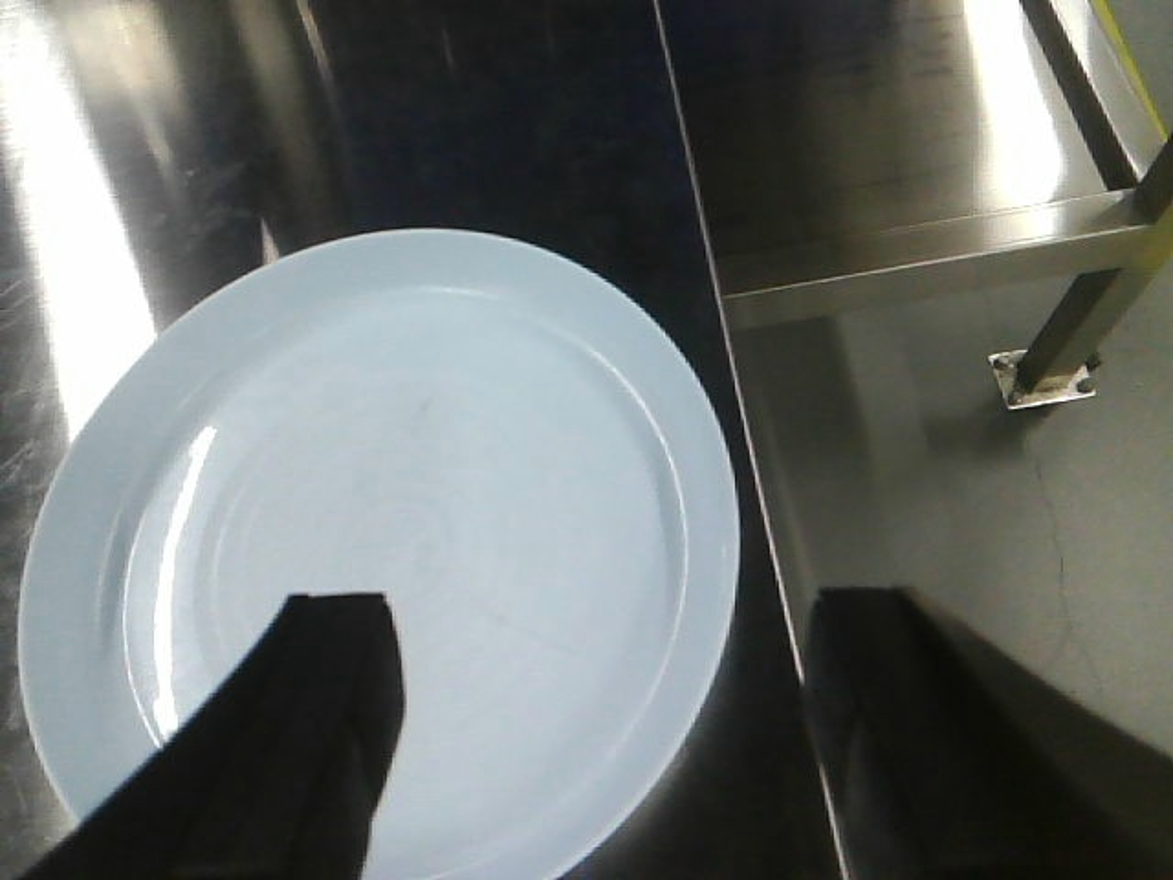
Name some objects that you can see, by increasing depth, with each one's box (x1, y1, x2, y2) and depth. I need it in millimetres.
- white plate: [20, 231, 739, 880], 262 mm
- metal shelf rack: [685, 0, 1173, 409], 800 mm

